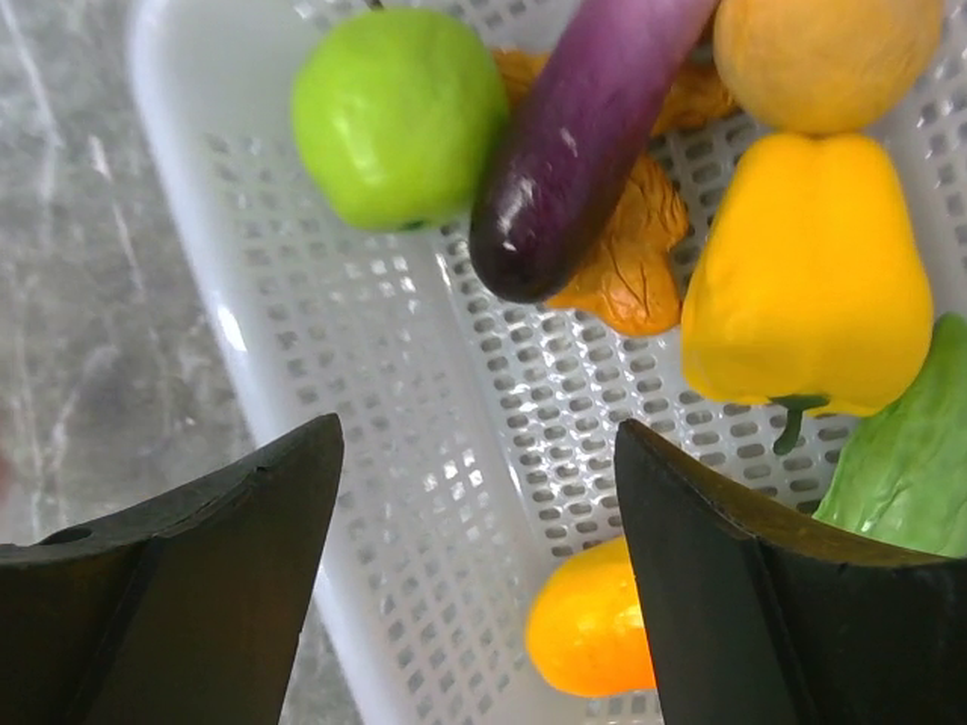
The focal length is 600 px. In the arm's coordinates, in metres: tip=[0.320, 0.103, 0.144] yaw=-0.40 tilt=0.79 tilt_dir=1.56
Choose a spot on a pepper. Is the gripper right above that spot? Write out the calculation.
Pepper: pixel (807, 310)
Where the gripper would land: (586, 360)
Offset right in the picture ≈ 0.079 m
Offset up in the picture ≈ 0.029 m
Picture right, in the arm's axes = (cos(yaw), sin(yaw)) = (cos(-0.40), sin(-0.40)) = (0.921, -0.389)
Picture up, in the arm's axes = (-sin(yaw), cos(yaw)) = (0.389, 0.921)
Move = offset right × picture right + offset up × picture up = 0.079 × (0.921, -0.389) + 0.029 × (0.389, 0.921) = (0.084, -0.004) m
New position = tip + move = (0.320, 0.103) + (0.084, -0.004) = (0.404, 0.099) m
Length of the move = √(0.084² + (-0.004)²) = 0.084 m
Lined up (within 0.02 m)? 0.084 ≥ 0.02, so no
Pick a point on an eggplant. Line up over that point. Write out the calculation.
Eggplant: pixel (571, 142)
Where the gripper would land: (586, 360)
Offset right in the picture ≈ 0.010 m (as if seen from straight overhead; perspective puts the point's pixel left of the landing spot)
Offset up in the picture ≈ 0.079 m
Picture right, in the arm's axes = (cos(yaw), sin(yaw)) = (cos(-0.40), sin(-0.40)) = (0.921, -0.389)
Picture up, in the arm's axes = (-sin(yaw), cos(yaw)) = (0.389, 0.921)
Move = offset right × picture right + offset up × picture up = 0.010 × (0.921, -0.389) + 0.079 × (0.389, 0.921) = (0.040, 0.069) m
New position = tip + move = (0.320, 0.103) + (0.040, 0.069) = (0.360, 0.172) m
Length of the move = √(0.040² + 0.069²) = 0.080 m
Lined up before the move (within 0.02 m)? 0.080 ≥ 0.02, so no
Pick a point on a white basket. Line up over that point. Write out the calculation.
White basket: pixel (481, 407)
Where the gripper would land: (586, 360)
Offset right in the picture ≈ -0.052 m
Offset up in the picture ≈ -0.026 m
Picture right, in the arm's axes = (cos(yaw), sin(yaw)) = (cos(-0.40), sin(-0.40)) = (0.921, -0.389)
Picture up, in the arm's axes = (-sin(yaw), cos(yaw)) = (0.389, 0.921)
Move = offset right × picture right + offset up × picture up = -0.052 × (0.921, -0.389) + (-0.026) × (0.389, 0.921) = (-0.058, -0.004) m
New position = tip + move = (0.320, 0.103) + (-0.058, -0.004) = (0.262, 0.099) m
Length of the move = √((-0.058)² + (-0.004)²) = 0.058 m
Lined up before the move (within 0.02 m)? 0.058 ≥ 0.02, so no
